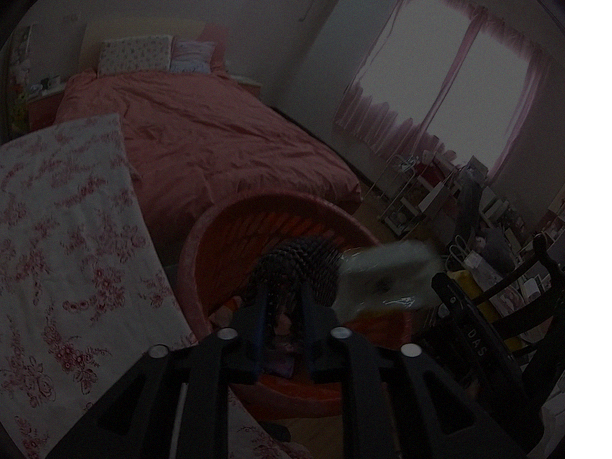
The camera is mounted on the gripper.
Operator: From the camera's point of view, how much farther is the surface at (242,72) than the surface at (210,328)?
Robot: 2113 mm.
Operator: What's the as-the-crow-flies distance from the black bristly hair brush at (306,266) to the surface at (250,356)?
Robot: 65 mm.
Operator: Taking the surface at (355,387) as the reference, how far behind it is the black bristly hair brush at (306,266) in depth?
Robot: 74 mm.
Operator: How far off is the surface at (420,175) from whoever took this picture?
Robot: 1569 mm.
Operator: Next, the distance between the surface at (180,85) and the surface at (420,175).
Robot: 1974 mm.
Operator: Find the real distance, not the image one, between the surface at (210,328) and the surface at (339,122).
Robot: 2643 mm.
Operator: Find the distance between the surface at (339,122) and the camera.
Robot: 2351 mm.
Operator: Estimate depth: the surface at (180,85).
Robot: 1293 mm.
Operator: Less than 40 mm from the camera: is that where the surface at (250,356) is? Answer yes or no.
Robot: No.
